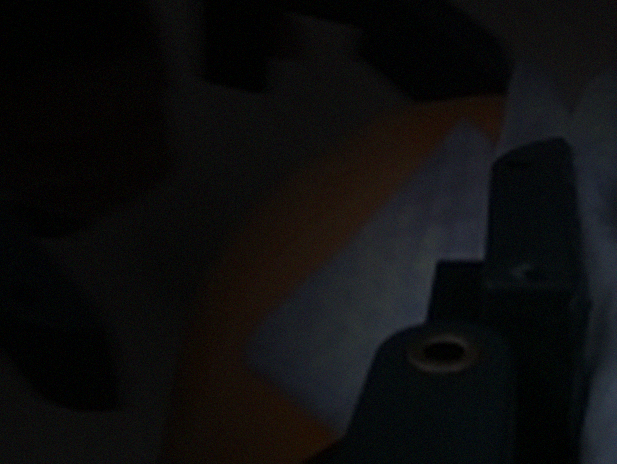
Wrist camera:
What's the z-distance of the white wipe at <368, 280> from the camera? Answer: 4.2in.
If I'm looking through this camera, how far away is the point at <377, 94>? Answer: 14.1in.
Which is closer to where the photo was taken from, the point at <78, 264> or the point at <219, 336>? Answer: The point at <219, 336>.
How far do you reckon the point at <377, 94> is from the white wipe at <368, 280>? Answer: 10.2in.
